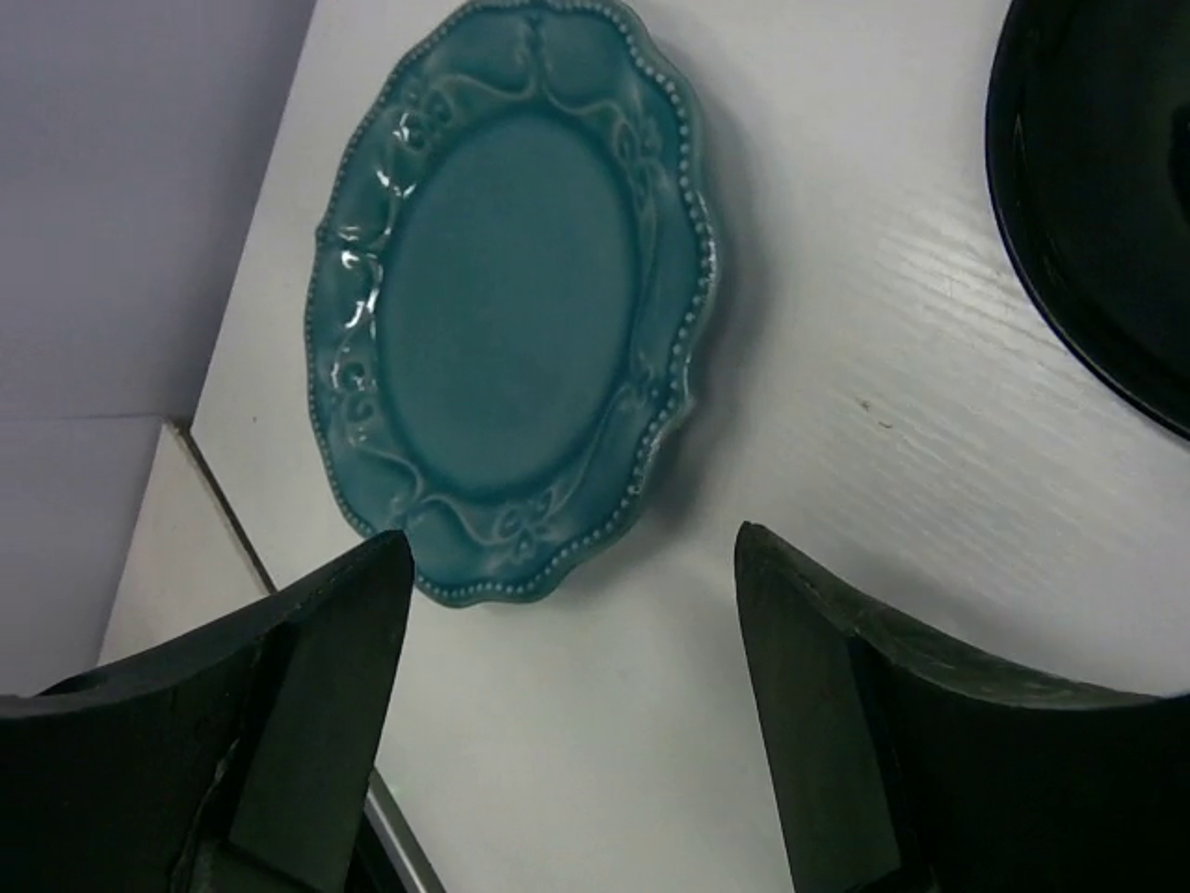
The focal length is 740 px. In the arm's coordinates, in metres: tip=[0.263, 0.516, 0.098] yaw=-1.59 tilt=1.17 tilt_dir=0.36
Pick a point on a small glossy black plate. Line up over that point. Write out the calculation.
Small glossy black plate: pixel (1101, 185)
Where the gripper would land: (742, 549)
Gap right in the picture ≈ 0.090 m
Gap up in the picture ≈ 0.068 m
Picture right, in the arm's axes = (cos(yaw), sin(yaw)) = (cos(-1.59), sin(-1.59)) = (-0.019, -1.000)
Picture up, in the arm's axes = (-sin(yaw), cos(yaw)) = (1.000, -0.019)
Move = gap right × picture right + gap up × picture up = 0.090 × (-0.019, -1.000) + 0.068 × (1.000, -0.019) = (0.066, -0.091) m
New position = tip + move = (0.263, 0.516) + (0.066, -0.091) = (0.329, 0.425) m
Length of the move = √(0.066² + (-0.091)²) = 0.112 m
Lined up to begin with (within 0.02 m)? 0.112 ≥ 0.02, so no
